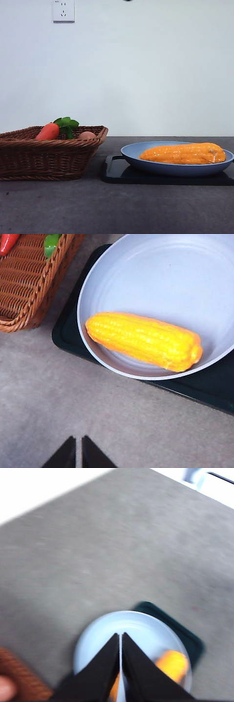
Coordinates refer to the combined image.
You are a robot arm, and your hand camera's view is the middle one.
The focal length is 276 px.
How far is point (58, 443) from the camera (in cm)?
32.9
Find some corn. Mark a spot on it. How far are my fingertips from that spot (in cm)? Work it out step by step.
Where the fingertips would meet: at (79, 444), depth ≈ 12.3 cm
Corn: at (144, 340), depth ≈ 28.0 cm
Ahead = object depth − fingertip depth = 28.0 − 12.3 = 15.7 cm
Right of the fingertips ≈ 6.6 cm
Down from the fingertips ≈ -6.7 cm
Distance = √(ahead² + right² + down²) = √(15.7² + 6.6² + (-6.7)²) = 18.3 cm
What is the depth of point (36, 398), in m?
0.361
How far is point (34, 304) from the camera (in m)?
0.334
